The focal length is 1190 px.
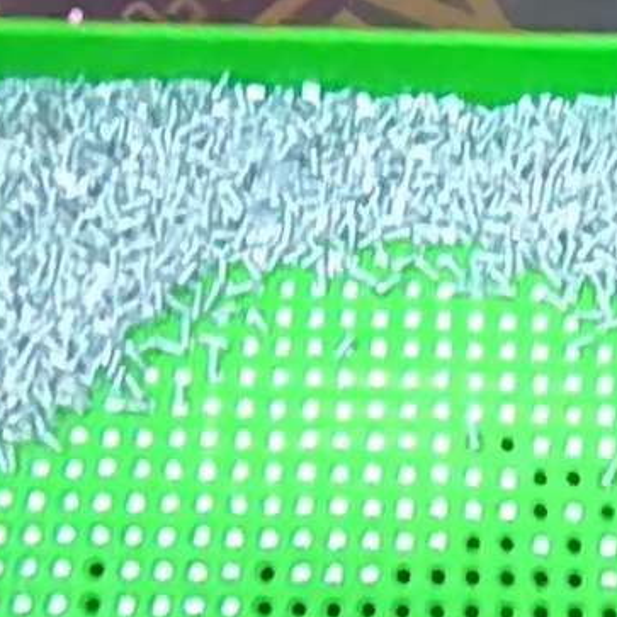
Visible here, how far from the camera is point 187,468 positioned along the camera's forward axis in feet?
0.840

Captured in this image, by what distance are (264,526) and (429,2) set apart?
0.471 feet

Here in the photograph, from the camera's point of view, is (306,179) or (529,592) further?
(306,179)

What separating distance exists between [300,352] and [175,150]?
0.054 meters

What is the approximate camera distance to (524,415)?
0.252 meters

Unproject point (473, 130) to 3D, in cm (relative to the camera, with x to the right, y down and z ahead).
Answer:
(3.8, -4.1, 27.1)

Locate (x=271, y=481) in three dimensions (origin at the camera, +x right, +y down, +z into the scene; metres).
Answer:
(-0.008, 0.037, 0.252)

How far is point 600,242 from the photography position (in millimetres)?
260

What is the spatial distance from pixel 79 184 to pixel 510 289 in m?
0.099

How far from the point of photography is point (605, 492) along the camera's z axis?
9.62 inches

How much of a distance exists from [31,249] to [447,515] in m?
0.108

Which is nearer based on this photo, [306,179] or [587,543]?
[587,543]

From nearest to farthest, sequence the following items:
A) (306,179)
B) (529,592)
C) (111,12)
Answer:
1. (529,592)
2. (306,179)
3. (111,12)

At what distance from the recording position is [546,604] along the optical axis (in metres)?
0.238

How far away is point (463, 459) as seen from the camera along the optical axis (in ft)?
0.818

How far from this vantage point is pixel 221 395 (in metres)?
0.261

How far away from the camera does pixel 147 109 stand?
276mm

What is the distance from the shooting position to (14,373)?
0.262 m

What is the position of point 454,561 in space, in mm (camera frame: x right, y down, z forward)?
(30, 52, 242)

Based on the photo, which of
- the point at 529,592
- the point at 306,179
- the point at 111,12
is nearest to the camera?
the point at 529,592

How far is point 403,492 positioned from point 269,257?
61 mm
